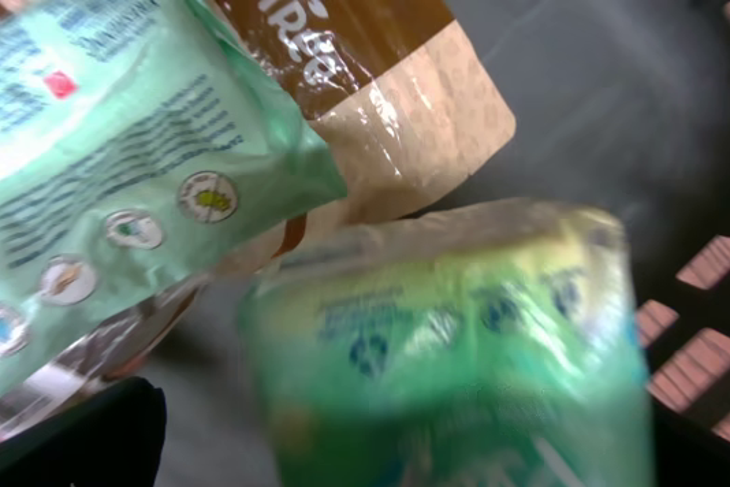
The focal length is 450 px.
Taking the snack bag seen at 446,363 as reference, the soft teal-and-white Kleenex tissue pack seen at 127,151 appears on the left side in the photo.
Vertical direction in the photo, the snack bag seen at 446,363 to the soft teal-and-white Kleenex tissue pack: up.
